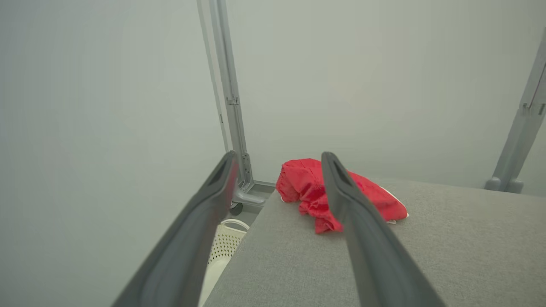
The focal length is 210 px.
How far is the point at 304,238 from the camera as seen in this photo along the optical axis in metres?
0.37

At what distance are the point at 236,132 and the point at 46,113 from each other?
64.2 centimetres

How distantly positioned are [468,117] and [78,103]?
1.00 meters

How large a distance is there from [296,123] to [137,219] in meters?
0.60

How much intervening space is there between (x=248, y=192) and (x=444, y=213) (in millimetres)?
807

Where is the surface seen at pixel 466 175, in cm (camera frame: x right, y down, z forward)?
(67.3, 10.1, 69.6)

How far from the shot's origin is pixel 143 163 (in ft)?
1.66

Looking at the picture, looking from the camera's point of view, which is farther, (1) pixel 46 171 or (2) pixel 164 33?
(2) pixel 164 33

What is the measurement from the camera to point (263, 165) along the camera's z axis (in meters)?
0.98

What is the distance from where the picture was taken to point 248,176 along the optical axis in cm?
102.9

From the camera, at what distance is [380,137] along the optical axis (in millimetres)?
746

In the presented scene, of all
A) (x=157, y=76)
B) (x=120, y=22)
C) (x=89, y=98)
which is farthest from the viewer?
(x=157, y=76)

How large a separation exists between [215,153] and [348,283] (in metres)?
0.64

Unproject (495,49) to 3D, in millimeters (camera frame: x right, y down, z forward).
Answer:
(613, -269, 537)

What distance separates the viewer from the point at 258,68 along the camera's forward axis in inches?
31.08

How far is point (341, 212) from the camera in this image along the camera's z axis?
8.0 cm

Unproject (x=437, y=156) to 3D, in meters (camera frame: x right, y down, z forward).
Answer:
(0.572, 0.034, 0.706)

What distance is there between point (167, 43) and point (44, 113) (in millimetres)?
322

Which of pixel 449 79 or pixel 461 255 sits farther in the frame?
pixel 449 79

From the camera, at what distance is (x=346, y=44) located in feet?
2.16

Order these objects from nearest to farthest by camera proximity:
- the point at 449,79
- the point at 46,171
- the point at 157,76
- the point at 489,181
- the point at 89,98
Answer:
the point at 46,171, the point at 89,98, the point at 157,76, the point at 449,79, the point at 489,181

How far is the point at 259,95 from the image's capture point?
2.743ft

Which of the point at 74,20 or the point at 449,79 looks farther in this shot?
the point at 449,79
